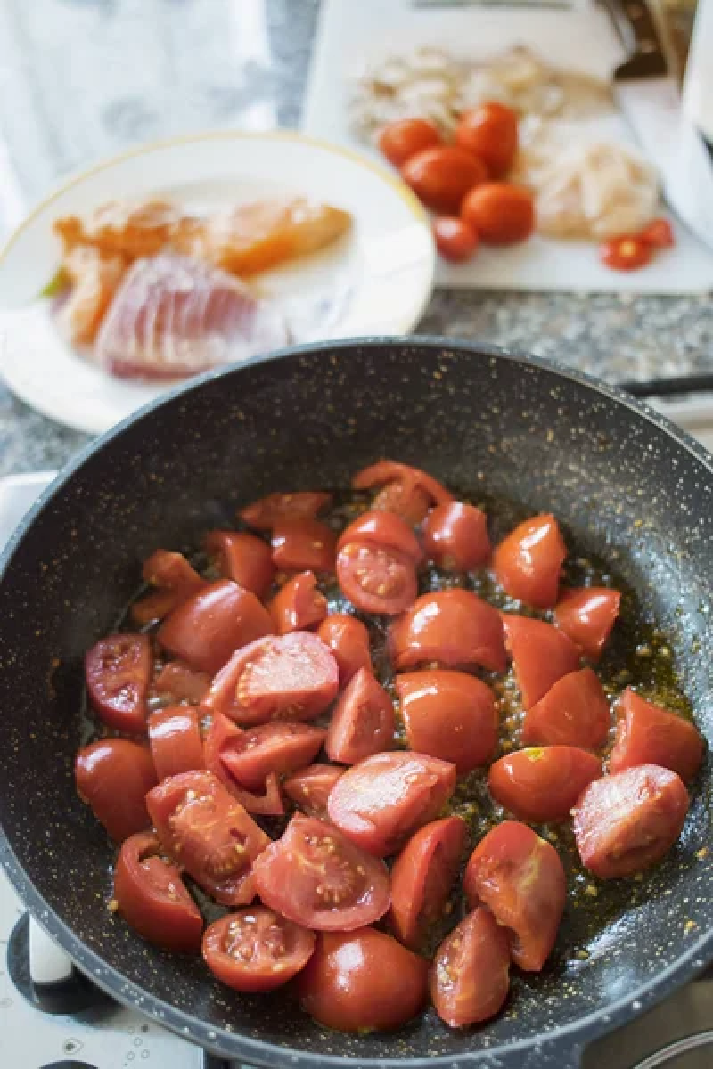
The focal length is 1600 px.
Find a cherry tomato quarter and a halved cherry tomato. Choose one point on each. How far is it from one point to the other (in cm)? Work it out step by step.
Cherry tomato quarter: at (321, 879), depth ≈ 50.6 cm
Halved cherry tomato: at (519, 889), depth ≈ 50.0 cm
Difference across the image ≈ 6.2 cm
Depth difference = 50.6 - 50.0 = 0.6 cm
Total distance = √(difference across the image² + depth difference²) = √(6.2² + 0.6²) = 6.2 cm
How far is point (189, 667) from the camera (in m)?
0.58
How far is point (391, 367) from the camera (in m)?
0.62
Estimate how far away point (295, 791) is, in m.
0.54
